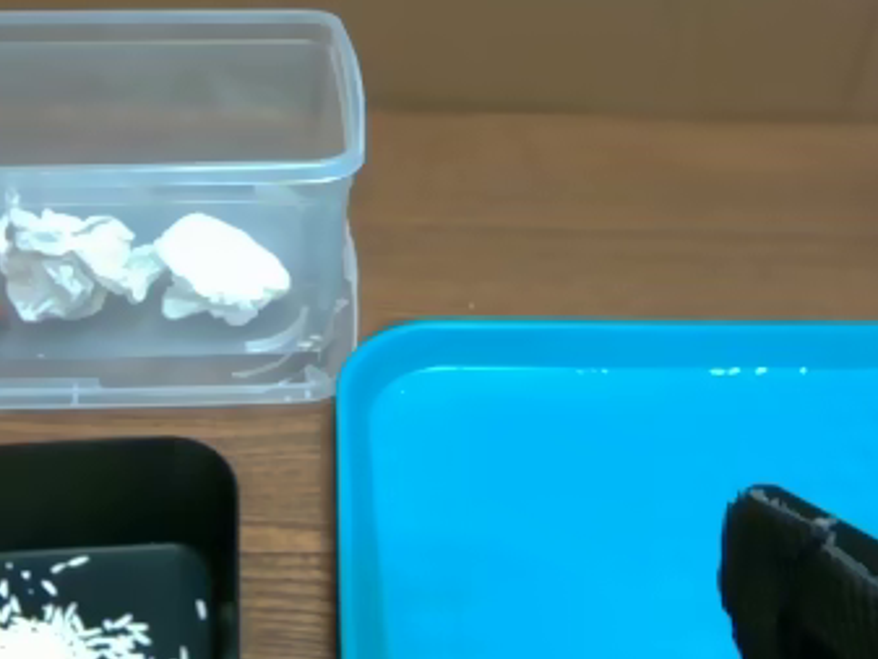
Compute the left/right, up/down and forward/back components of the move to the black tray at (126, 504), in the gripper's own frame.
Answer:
Left: 2.6 inches, down: 5.3 inches, forward: 5.5 inches
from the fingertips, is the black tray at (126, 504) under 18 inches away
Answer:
Yes
